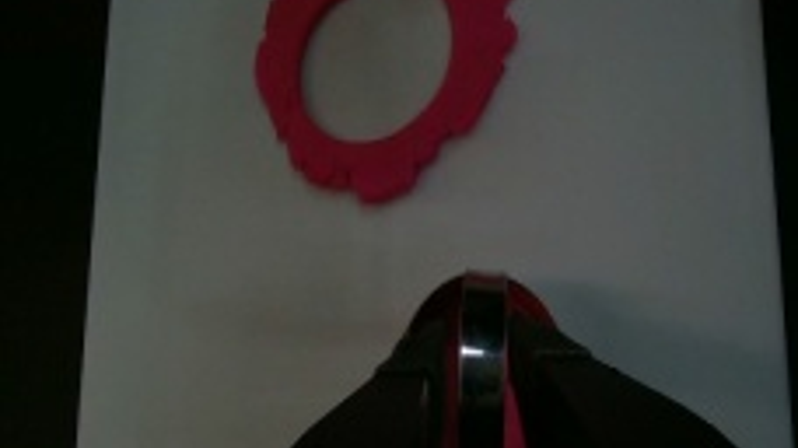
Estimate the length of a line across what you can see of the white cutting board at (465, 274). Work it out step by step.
True size: about 26.5 cm
Opposite edges: (92, 274), (778, 274)
Apparent size = 778 - 92 = 686 px
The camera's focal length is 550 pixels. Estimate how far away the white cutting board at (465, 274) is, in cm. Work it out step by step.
Distance = focal length * true size / apparent size = 550 * 26.5 / 686 = 21.2 cm
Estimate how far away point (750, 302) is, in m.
0.199
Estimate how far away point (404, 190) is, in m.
0.213
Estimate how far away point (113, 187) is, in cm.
22.2
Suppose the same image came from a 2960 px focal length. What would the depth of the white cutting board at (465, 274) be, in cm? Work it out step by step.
Distance = focal length * true size / apparent size = 2960 * 26.5 / 686 = 114.3 cm
